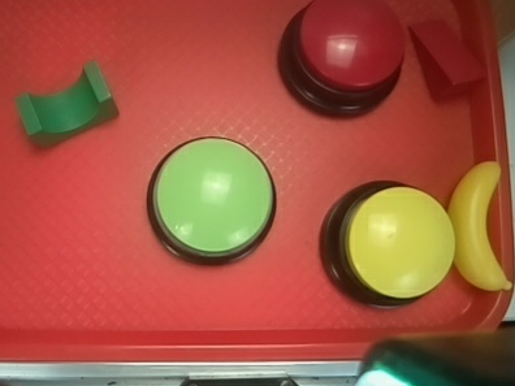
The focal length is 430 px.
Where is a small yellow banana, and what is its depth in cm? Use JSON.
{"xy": [481, 225], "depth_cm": 28.2}
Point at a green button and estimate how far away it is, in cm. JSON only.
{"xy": [210, 194], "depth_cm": 27.2}
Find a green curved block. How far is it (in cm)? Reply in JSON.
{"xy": [68, 104], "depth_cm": 30.2}
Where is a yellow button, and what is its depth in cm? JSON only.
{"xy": [398, 241], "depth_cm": 26.9}
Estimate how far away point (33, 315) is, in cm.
30.0
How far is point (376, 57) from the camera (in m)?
0.28
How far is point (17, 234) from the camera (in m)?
0.30
